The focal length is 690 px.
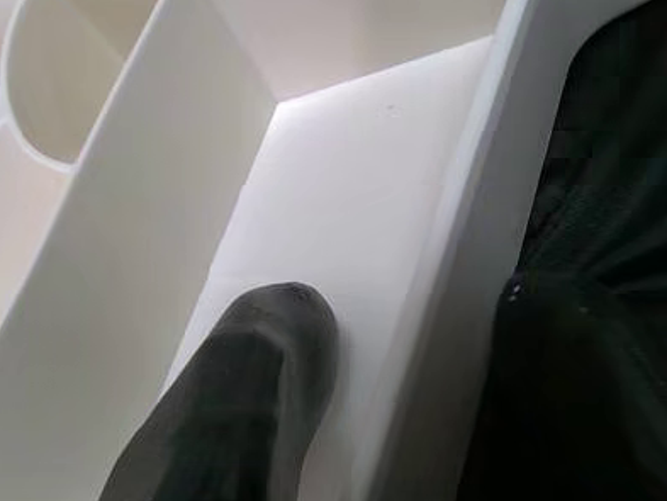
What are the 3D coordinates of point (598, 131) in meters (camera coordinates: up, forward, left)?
(0.019, 0.110, -0.043)

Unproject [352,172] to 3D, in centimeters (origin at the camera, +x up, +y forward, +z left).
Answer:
(1.5, 13.1, -0.4)

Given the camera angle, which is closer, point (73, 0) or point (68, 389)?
point (68, 389)

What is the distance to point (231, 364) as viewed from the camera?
0.247 ft

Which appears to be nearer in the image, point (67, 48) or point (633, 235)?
point (633, 235)

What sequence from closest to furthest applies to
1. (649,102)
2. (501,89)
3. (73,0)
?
(501,89) → (649,102) → (73,0)

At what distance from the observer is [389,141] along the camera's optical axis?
0.130 meters

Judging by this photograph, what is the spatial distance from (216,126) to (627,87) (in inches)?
3.01

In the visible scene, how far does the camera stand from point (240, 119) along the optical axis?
5.67 inches

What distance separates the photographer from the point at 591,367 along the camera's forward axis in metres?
0.072

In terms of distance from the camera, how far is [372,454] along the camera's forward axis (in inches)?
2.84

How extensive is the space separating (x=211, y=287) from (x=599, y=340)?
7.7 cm

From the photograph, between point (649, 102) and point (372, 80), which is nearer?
point (649, 102)

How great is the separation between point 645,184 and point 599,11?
30 mm

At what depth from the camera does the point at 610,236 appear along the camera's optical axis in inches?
3.97

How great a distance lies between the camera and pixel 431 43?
0.440 ft

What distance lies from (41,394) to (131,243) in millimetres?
30

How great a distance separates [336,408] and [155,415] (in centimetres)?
3.9

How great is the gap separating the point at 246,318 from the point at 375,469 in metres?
0.028

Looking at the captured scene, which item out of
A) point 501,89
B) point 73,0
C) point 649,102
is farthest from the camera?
point 73,0

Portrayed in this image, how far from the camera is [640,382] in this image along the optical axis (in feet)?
0.216

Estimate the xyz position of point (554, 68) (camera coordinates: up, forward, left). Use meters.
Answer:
(0.028, 0.106, -0.034)

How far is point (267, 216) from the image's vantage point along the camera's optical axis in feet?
0.445
